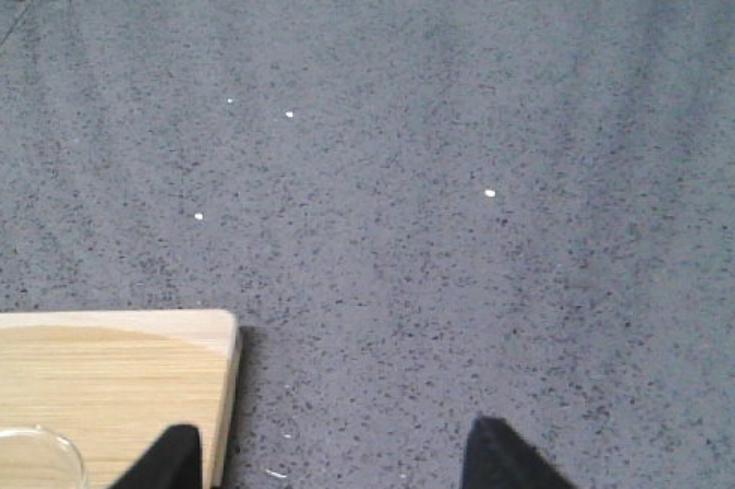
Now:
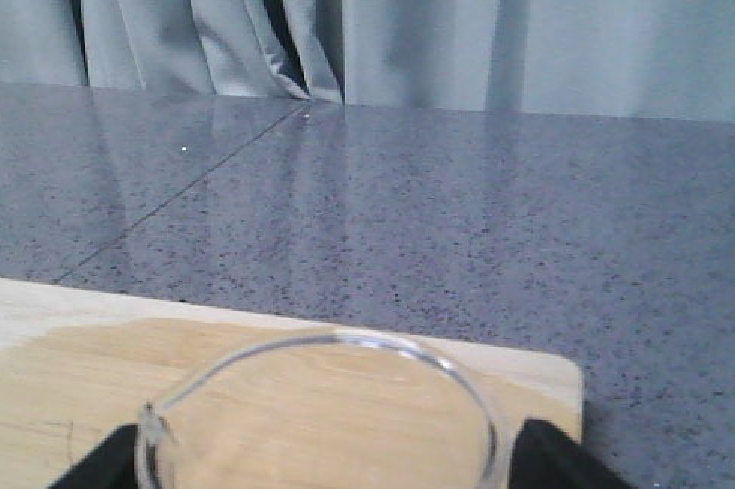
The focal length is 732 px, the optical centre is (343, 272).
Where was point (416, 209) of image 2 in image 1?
[138, 146]
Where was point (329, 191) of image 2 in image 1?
[60, 134]
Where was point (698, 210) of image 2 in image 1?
[364, 111]
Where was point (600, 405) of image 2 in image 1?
[261, 329]
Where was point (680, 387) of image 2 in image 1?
[315, 302]
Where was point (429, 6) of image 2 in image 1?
out of view
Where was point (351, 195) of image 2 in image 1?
[81, 137]
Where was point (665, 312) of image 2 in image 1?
[319, 231]
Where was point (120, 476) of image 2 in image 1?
on the gripper
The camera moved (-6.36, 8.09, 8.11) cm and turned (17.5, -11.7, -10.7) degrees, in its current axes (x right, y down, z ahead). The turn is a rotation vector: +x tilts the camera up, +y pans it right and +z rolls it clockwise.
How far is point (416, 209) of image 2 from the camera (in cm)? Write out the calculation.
In image 1: (138, 146)
Lens distortion: small
With the camera's turn undone = (138, 146) rotated by (-17.5, 11.7, 10.7) degrees = (299, 351)
Disparity in y = 351 - 209 = 142 px
Pixels from centre = 351 - 272 = 79 px
Depth = (focal length * move down - pixels from centre * move ahead) / disparity = (732 * 8.09 - 79 * 8.11) / 142 = (5921.88 - 640.69) / 142 = 5281.19 / 142 = 37.2 cm
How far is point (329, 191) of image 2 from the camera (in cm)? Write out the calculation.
In image 1: (60, 134)
Lens distortion: small
With the camera's turn undone = (60, 134) rotated by (-17.5, 11.7, 10.7) degrees = (233, 327)
Disparity in y = 327 - 191 = 136 px
Pixels from centre = 327 - 272 = 55 px
Depth = (focal length * move down - pixels from centre * move ahead) / disparity = (732 * 8.09 - 55 * 8.11) / 136 = (5921.88 - 446.05) / 136 = 5475.83 / 136 = 40.3 cm
